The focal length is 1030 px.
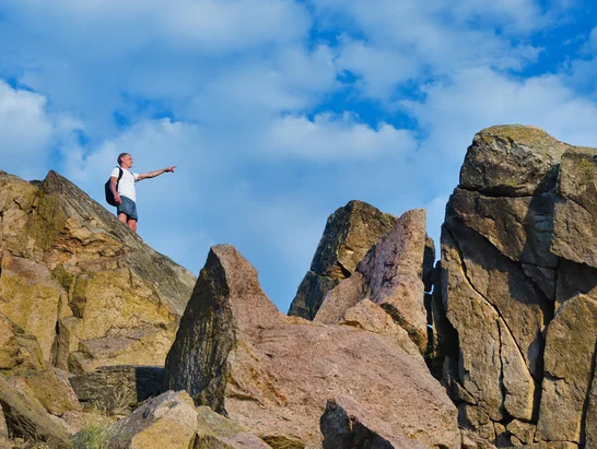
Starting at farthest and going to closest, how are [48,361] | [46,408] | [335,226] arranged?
[335,226]
[48,361]
[46,408]

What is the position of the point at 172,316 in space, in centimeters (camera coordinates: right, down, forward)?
(-273, 199, 2229)

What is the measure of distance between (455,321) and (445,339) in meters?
0.63

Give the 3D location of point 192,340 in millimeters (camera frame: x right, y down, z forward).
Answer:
(-1609, 1768, 15699)

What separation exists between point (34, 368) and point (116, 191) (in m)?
10.9

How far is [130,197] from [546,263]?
10.6 metres

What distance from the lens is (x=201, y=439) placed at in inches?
443

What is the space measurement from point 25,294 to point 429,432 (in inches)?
370

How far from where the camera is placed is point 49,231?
75.7ft

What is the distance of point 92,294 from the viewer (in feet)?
71.0

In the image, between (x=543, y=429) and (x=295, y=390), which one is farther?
(x=543, y=429)

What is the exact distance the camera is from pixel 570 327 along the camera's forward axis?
21628mm

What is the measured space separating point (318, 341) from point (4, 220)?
1020cm

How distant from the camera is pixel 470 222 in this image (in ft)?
76.3

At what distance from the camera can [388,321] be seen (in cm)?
1834

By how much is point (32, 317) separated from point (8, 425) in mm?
10288

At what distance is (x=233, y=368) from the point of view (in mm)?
14506

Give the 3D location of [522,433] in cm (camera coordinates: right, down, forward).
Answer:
(475, 444, 2183)

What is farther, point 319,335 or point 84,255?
point 84,255

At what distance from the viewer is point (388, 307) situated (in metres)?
19.2

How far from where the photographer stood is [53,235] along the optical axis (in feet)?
75.4

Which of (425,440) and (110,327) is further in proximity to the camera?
(110,327)

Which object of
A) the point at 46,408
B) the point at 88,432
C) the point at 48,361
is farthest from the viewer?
the point at 48,361
